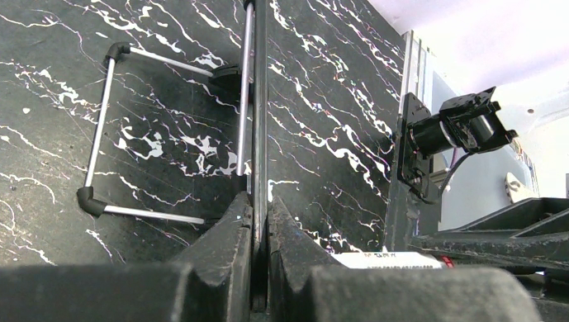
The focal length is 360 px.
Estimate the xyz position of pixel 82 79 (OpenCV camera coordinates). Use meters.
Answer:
(-0.172, -0.070, 0.294)

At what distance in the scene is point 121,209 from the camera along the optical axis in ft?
0.910

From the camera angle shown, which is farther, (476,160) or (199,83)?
(476,160)

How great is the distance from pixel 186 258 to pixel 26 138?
9.67 inches

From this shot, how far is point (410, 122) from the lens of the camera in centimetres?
62.0

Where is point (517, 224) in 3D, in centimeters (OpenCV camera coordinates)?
(11.5, 3.2, 18.2)

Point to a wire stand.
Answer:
(101, 126)

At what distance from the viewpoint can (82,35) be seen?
307 mm

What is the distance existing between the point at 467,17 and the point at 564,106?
0.352 m

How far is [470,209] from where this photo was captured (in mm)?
685

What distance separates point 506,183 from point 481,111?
0.440 metres

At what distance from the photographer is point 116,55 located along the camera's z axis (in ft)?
1.042

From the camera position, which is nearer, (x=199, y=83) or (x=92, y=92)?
(x=92, y=92)

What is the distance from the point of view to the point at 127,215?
0.926 feet

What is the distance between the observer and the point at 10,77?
25.9cm

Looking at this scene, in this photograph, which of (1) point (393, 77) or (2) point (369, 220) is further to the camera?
(1) point (393, 77)

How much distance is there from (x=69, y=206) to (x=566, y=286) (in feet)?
0.976

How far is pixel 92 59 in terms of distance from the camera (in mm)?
305
